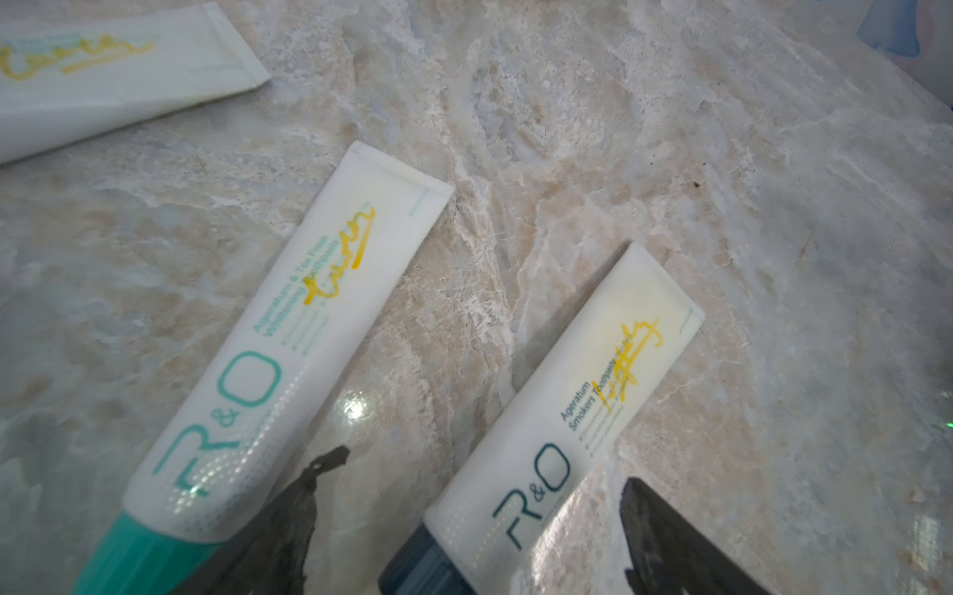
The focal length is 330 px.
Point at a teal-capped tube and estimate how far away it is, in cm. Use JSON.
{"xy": [289, 329], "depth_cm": 10.3}
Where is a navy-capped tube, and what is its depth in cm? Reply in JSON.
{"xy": [567, 412], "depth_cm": 12.0}
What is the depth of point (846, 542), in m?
0.150
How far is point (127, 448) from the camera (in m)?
0.106
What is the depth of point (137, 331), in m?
0.115
